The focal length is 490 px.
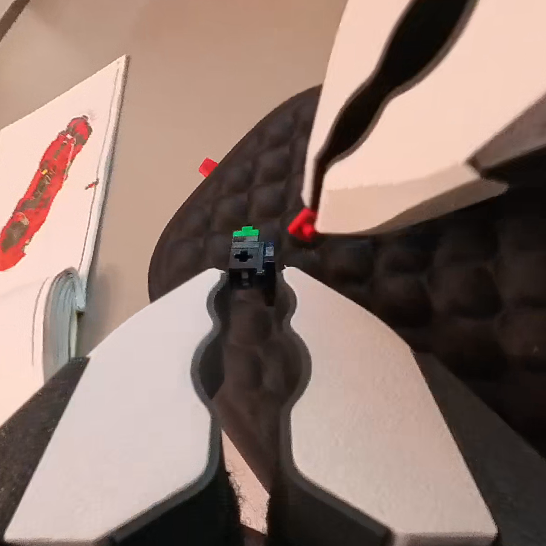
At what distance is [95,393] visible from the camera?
0.08 m

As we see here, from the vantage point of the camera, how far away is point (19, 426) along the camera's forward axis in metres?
0.08

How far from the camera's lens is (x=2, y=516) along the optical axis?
0.206 feet

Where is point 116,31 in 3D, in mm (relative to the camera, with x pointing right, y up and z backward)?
(-116, 174, -366)

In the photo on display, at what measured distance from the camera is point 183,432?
7.6 cm

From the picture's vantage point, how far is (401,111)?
10.6 centimetres

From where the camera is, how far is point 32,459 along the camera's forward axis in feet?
0.23

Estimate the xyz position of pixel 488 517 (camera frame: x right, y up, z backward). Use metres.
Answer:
(0.029, -0.033, -0.065)

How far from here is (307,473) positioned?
0.07 meters

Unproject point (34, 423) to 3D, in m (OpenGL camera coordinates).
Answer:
(-0.040, -0.025, -0.077)

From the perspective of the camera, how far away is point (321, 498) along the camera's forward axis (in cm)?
6.7

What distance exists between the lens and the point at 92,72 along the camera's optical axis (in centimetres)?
35.1
